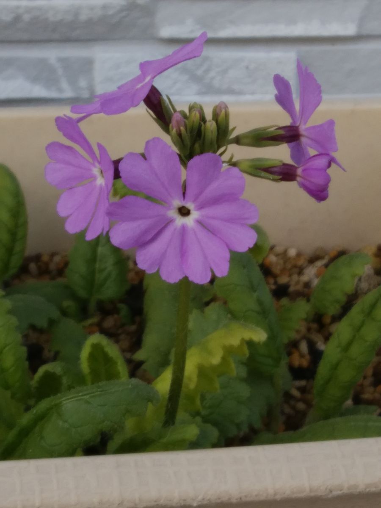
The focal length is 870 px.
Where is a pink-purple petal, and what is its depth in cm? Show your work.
Position in the image: (307, 93)
Endpoints: (298, 59), (306, 122)
Size in pixels = √((306 − 298)² + (122 − 59)²) = 64 px
Real size ≈ 1.3 cm
Depth = focal length × real size ÷ size in pixels = 870 × 1.3 ÷ 64 = 17.7 cm
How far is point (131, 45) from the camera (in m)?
0.299
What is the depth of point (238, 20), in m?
0.295
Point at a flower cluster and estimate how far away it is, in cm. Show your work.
Position in the image: (208, 184)
Endpoints: (59, 200), (335, 142)
Size in pixels = √((335 − 59)² + (200 − 142)²) = 282 px
Real size ≈ 5.3 cm
Depth = focal length × real size ÷ size in pixels = 870 × 5.3 ÷ 282 = 16.4 cm
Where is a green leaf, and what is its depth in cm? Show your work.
Position in the image: (253, 310)
Endpoints: (233, 252), (274, 371)
Size in pixels = √((274 − 233)² + (371 − 252)²) = 126 px
Real size ≈ 3.3 cm
Depth = focal length × real size ÷ size in pixels = 870 × 3.3 ÷ 126 = 22.8 cm
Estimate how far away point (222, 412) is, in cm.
22.3
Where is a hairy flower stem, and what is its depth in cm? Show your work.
Position in the image: (178, 353)
Endpoints: (169, 426), (187, 277)
Size in pixels = √((187 − 169)² + (426 − 277)²) = 150 px
Real size ≈ 3.2 cm
Depth = focal length × real size ÷ size in pixels = 870 × 3.2 ÷ 150 = 18.6 cm
